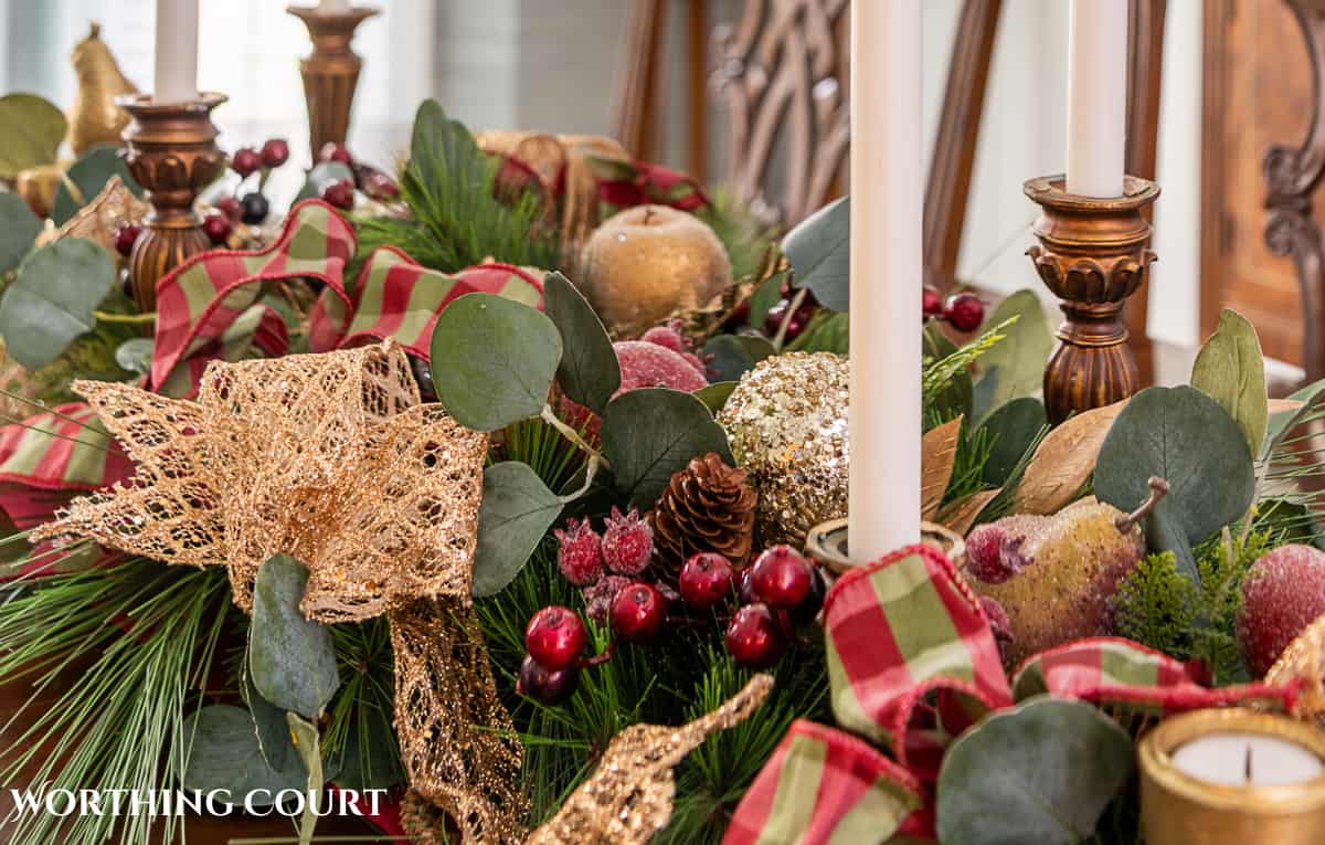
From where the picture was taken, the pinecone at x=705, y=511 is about 76.7 cm away.
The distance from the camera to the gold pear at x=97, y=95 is 136.2 cm.
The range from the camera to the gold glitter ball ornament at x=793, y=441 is 78.8 cm.
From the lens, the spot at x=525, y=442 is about 84.5 cm away.
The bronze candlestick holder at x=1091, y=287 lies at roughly 84.6 cm from the camera.
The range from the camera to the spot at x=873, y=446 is 66.9 cm.
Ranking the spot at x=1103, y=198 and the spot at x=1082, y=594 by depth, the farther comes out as the spot at x=1103, y=198.
